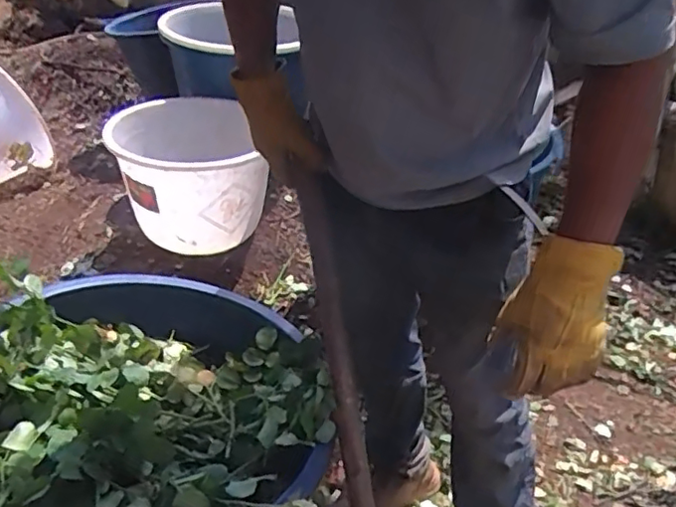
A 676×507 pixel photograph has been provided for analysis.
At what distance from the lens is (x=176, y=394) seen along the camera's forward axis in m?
1.020

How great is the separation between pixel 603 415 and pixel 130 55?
1.894 meters

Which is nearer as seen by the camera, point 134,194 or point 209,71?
point 134,194

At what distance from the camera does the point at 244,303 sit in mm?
1165

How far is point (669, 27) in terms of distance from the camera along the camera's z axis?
1.969 ft

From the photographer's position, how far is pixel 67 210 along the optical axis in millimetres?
2076

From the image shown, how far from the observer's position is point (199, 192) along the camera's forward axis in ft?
5.403

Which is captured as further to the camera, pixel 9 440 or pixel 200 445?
pixel 200 445

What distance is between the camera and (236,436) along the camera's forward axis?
38.26 inches

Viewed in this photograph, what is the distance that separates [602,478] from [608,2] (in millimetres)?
1062

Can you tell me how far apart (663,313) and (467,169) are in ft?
4.206

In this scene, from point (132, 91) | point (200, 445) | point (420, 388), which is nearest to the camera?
point (200, 445)

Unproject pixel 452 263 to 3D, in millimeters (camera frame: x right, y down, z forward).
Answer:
(163, 15, 854)

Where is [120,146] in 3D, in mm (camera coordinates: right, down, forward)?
(-583, -287, 1619)

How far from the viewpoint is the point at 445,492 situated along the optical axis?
1278mm

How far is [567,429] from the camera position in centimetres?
143.0

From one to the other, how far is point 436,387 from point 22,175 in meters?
1.756

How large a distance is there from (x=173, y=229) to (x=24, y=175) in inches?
36.00

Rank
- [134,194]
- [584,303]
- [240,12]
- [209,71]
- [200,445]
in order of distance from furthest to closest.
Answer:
[209,71]
[134,194]
[200,445]
[240,12]
[584,303]

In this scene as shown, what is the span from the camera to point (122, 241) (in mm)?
1909

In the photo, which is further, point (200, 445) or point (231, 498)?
point (200, 445)

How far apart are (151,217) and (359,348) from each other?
37.52 inches

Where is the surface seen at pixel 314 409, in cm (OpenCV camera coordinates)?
(-3.6, 24.0, 93.2)
